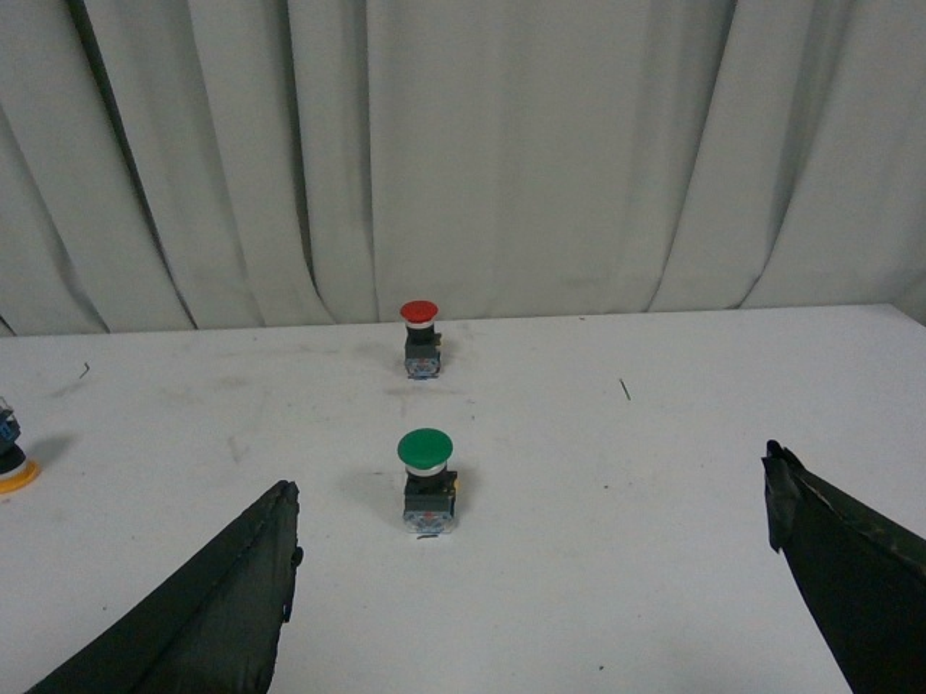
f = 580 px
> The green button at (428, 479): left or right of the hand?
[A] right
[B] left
B
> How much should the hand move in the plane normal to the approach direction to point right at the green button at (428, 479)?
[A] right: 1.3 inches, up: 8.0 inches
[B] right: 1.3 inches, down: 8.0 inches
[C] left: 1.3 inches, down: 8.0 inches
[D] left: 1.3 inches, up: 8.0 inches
C
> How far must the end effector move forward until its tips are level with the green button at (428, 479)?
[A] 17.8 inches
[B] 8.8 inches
B
